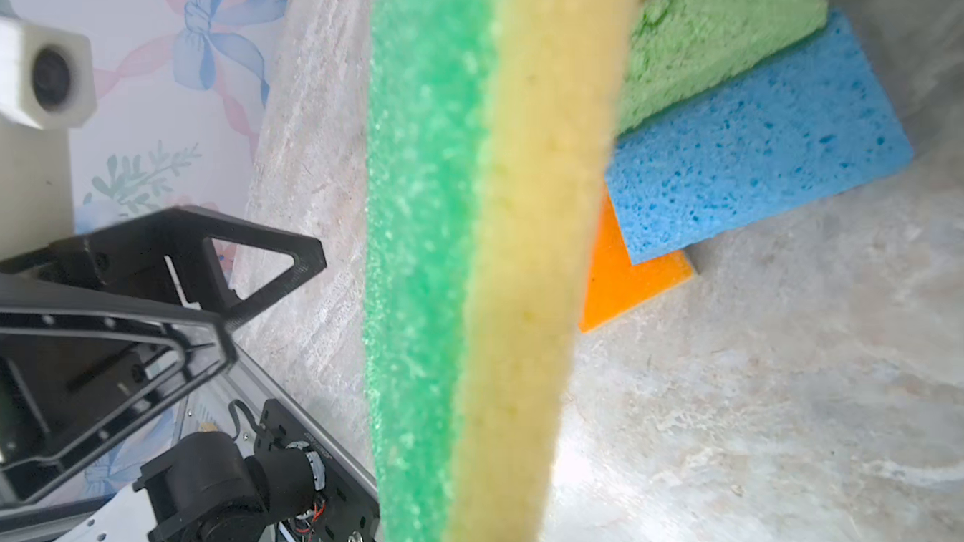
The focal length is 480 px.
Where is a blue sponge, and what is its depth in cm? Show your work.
Location: (794, 134)
Opposite edges: (714, 89), (776, 213)
Size in pixels = √((776 − 714)² + (213 − 89)²) = 139 px
True size ≈ 6.9 cm
Distance = focal length × true size / size in pixels = 480 × 6.9 / 139 = 23.8 cm
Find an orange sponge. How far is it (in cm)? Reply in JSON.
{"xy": [622, 283], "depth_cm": 28.2}
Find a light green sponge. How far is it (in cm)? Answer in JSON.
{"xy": [741, 8], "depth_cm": 23.3}
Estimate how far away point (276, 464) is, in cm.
45.3
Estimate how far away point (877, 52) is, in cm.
22.9
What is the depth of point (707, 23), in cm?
24.3
